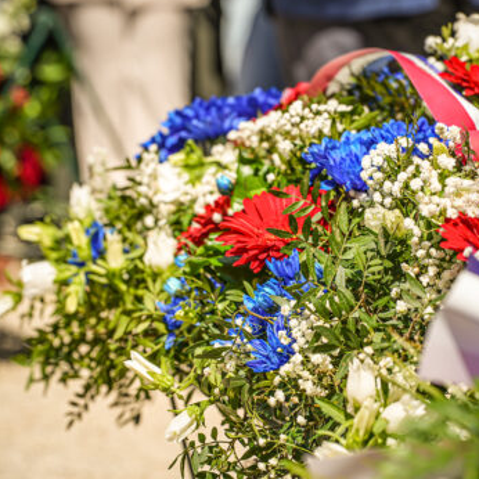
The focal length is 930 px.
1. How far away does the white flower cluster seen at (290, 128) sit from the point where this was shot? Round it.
Seen from the camera, the white flower cluster seen at (290, 128) lies at a depth of 95 cm.
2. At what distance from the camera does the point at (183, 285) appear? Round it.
From the lens, the point at (183, 285) is about 93 cm away.
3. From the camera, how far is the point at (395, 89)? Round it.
From the lens, the point at (395, 89) is about 103 cm away.
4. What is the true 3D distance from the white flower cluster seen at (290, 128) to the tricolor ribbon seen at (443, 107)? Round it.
Straight-line distance, the white flower cluster seen at (290, 128) to the tricolor ribbon seen at (443, 107): 16 cm.
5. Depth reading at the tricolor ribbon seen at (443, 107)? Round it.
The distance between the lens and the tricolor ribbon seen at (443, 107) is 89 cm.
